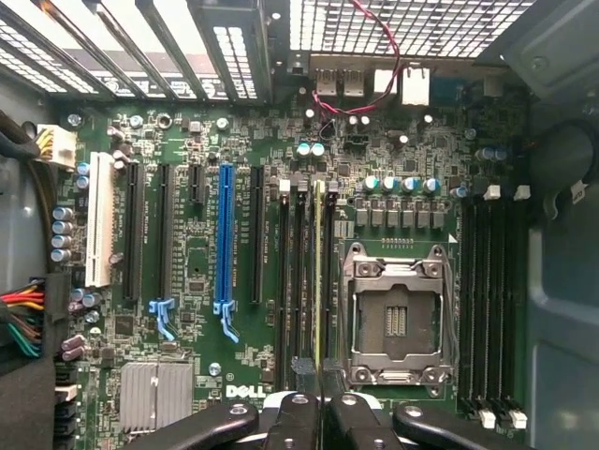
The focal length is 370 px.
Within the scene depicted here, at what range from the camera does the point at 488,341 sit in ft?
0.82

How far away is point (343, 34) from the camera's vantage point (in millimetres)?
198

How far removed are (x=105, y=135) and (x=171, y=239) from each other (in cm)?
8.5

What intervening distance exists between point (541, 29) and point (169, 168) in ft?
0.72

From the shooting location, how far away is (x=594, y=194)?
0.663 ft

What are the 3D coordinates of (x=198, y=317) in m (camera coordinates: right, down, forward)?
(-0.067, 0.059, 0.247)

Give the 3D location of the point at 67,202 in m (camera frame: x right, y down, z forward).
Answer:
(-0.156, -0.018, 0.246)

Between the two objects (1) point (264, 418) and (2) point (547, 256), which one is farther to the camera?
(2) point (547, 256)

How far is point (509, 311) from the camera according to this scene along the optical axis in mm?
249

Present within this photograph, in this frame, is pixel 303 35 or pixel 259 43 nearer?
pixel 259 43

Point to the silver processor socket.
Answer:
(398, 315)

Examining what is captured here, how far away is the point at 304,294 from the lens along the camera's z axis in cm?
24.7

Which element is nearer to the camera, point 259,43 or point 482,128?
point 259,43

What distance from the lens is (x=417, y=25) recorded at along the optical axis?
0.608 ft

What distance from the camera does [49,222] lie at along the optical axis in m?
0.24

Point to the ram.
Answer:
(318, 282)

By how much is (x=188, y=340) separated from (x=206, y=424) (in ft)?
0.58

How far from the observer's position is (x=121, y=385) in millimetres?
238

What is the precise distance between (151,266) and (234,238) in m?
0.06
